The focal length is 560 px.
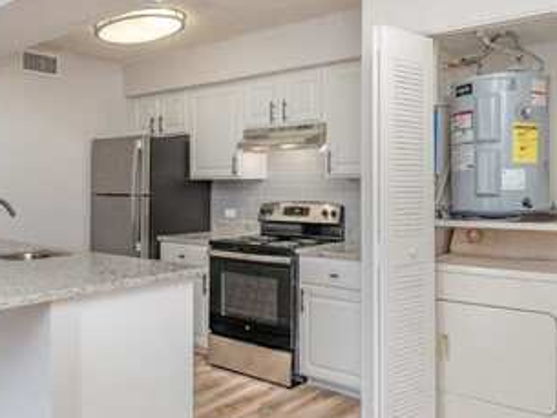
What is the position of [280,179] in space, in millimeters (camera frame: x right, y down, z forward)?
(15, -232, 4384)

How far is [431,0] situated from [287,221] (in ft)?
6.42

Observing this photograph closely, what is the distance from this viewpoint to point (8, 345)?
7.36 ft

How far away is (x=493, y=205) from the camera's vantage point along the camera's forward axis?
2.72 metres

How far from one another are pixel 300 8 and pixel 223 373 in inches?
96.7

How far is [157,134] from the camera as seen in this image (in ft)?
15.8

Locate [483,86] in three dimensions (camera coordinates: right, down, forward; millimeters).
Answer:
(1002, -601, 2719)

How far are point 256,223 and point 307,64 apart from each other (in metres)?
1.37

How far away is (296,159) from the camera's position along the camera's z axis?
14.0 feet

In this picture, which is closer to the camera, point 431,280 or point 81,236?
point 431,280

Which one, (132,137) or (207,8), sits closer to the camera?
(207,8)

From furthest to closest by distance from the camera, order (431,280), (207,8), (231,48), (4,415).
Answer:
1. (231,48)
2. (207,8)
3. (431,280)
4. (4,415)

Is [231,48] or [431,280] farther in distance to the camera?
[231,48]

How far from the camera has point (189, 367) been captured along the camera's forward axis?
8.64 ft

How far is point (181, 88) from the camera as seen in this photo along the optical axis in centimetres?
460

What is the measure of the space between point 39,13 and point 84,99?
224 centimetres

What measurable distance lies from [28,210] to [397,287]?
3.13 m

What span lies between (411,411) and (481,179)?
1.16 meters

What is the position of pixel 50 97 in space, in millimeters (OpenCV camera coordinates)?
(-1837, -900, 4498)

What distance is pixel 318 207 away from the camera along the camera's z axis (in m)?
3.99

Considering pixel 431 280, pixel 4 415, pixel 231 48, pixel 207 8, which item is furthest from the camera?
pixel 231 48

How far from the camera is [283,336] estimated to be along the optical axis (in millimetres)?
3577

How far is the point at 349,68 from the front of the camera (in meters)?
3.66
